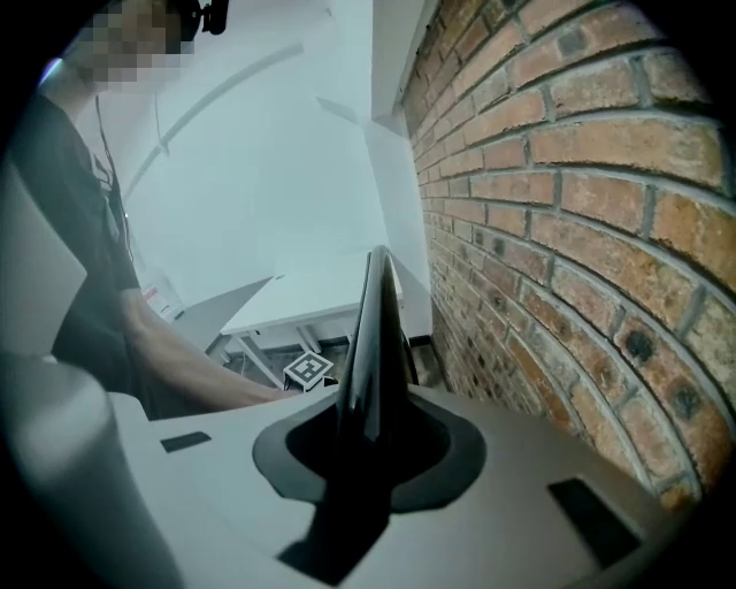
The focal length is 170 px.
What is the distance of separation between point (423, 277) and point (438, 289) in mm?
182

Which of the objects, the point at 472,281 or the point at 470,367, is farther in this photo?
the point at 470,367

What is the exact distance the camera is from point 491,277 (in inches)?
13.81

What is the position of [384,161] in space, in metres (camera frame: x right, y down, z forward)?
(0.059, -0.643, 0.688)

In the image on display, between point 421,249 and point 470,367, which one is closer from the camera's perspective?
point 470,367

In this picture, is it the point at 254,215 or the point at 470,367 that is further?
the point at 254,215

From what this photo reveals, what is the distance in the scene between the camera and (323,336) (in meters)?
1.402

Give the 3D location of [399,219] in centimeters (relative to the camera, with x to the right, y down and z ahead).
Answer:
(13.9, -40.2, 82.6)

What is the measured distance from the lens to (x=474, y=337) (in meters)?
0.496

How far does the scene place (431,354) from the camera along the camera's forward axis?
1.180 metres

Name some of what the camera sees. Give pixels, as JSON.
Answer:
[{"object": "thin black chair panel", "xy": [374, 335]}]

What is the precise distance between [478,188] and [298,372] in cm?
107.9

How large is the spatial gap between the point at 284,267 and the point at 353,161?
2.430ft

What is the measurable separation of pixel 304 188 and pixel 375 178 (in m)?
0.382

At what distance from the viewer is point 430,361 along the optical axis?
1.145 m

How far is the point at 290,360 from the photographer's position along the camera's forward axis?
1415 millimetres

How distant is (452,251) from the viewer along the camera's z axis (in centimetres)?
54.8

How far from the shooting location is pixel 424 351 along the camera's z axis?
1.218 m
